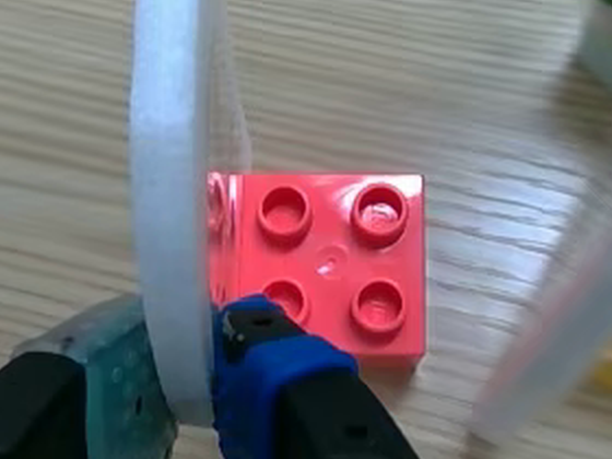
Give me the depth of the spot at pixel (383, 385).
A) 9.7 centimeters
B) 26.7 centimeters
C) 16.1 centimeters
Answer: C
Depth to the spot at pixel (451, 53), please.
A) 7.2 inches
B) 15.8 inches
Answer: A
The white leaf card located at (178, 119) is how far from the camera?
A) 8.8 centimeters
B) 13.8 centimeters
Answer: A
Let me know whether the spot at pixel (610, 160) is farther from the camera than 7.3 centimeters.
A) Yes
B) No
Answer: A
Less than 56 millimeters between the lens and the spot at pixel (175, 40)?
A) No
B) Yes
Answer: A
